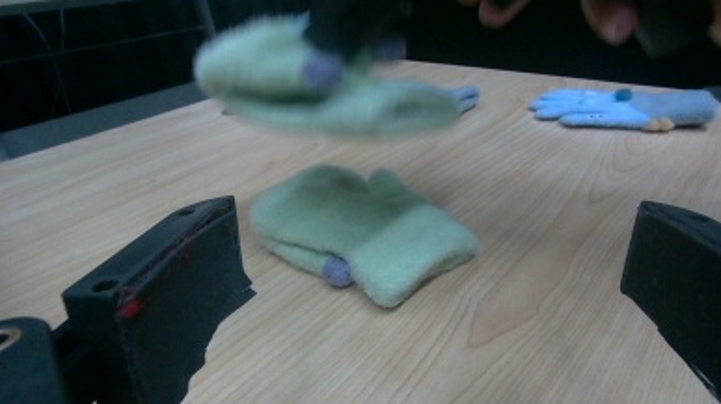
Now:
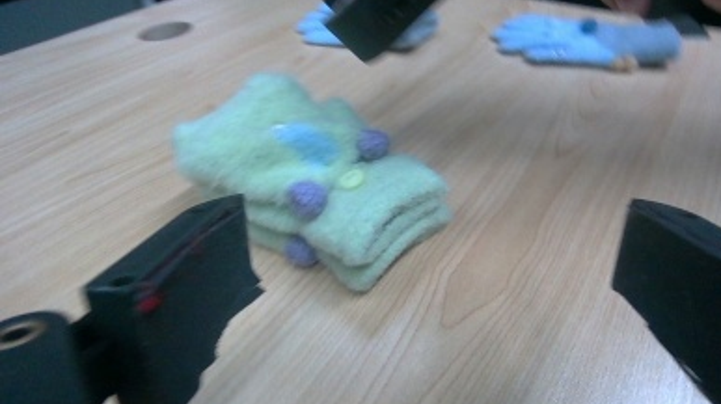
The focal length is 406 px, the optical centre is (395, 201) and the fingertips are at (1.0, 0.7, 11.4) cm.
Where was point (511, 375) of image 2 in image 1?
[538, 393]
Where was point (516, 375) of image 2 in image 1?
[544, 393]
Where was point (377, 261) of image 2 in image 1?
[408, 280]
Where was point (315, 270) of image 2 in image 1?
[351, 291]
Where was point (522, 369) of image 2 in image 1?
[550, 389]
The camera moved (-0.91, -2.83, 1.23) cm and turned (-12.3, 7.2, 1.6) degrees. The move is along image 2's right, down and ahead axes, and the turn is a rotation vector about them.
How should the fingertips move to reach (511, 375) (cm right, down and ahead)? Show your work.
Same point in image 1: (538, 393)
Lens distortion: small
With the camera's turn undone = (538, 393) rotated by (12.3, -7.2, -1.6) degrees = (478, 287)
Shift in y = 287 - 375 = -88 px
Pixels from centre = 287 - 201 = 86 px
Depth = (focal length * move down - pixels from centre * move ahead) / shift = (406 * (-2.83) - 86 * 1.23) / (-88) = (-1148.98 - 105.78) / (-88) = -1254.76 / (-88) = 14.3 cm
Right of the camera = (x - centre x) * depth / focal length = (511 - 395) * 14.3 / 406 = 4.1 cm
Down from the camera = (y - centre y) * depth / focal length = (375 - 201) * 14.3 / 406 = 6.1 cm
From the fingertips = (right, down, depth) - fingertips = (4.1, 6.1, 14.3) - (1.0, 0.7, 11.4) = (3.1, 5.4, 2.9) cm
Between the fingers? no
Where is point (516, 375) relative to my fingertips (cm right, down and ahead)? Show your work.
Same point in image 1: (544, 393)
Lens distortion: small
With the camera's turn undone = (544, 393) rotated by (12.3, -7.2, -1.6) degrees = (484, 287)
Shift in y = 287 - 375 = -88 px
Pixels from centre = 287 - 201 = 86 px
Depth = (focal length * move down - pixels from centre * move ahead) / shift = (406 * (-2.83) - 86 * 1.23) / (-88) = (-1148.98 - 105.78) / (-88) = -1254.76 / (-88) = 14.3 cm
Right of the camera = (x - centre x) * depth / focal length = (516 - 395) * 14.3 / 406 = 4.3 cm
Down from the camera = (y - centre y) * depth / focal length = (375 - 201) * 14.3 / 406 = 6.1 cm
From the fingertips = (right, down, depth) - fingertips = (4.3, 6.1, 14.3) - (1.0, 0.7, 11.4) = (3.3, 5.4, 2.9) cm
Between the fingers? no
